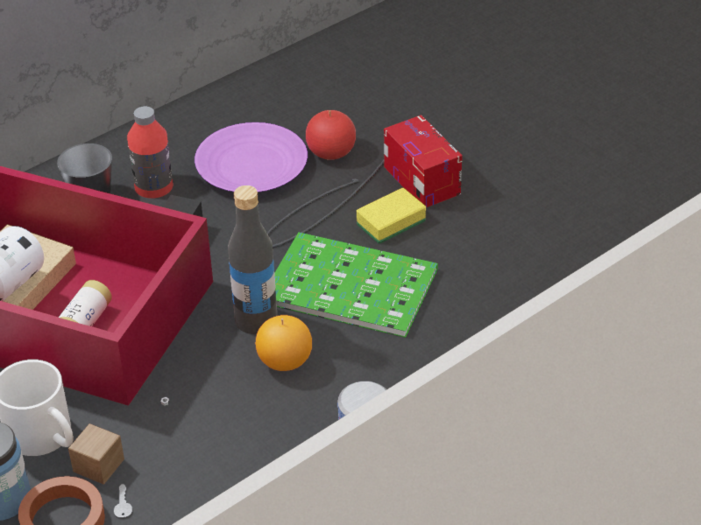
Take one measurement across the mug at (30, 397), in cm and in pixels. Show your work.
Real size ≈ 12.2 cm
Opposite edges: (23, 362), (42, 454)
Size in the image = √((42 − 23)² + (454 − 362)²) = 94 px
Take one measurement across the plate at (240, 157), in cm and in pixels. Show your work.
Real size ≈ 17.4 cm
Opposite edges: (195, 157), (307, 157)
Size in the image = 307 − 195 = 112 px
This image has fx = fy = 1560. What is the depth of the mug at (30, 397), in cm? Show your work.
Depth = focal length × real size ÷ size in the image = 1560 × 12.2 ÷ 94 = 202.5 cm
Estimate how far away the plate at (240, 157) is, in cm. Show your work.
Depth = focal length × real size ÷ size in the image = 1560 × 17.4 ÷ 112 = 242.4 cm
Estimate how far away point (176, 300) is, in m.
2.14
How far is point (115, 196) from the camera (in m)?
2.21
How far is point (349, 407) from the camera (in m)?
1.90
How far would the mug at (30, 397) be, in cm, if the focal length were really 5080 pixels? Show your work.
Depth = focal length × real size ÷ size in the image = 5080 × 12.2 ÷ 94 = 659.3 cm
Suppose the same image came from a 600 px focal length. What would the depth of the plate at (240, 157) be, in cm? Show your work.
Depth = focal length × real size ÷ size in the image = 600 × 17.4 ÷ 112 = 93.2 cm
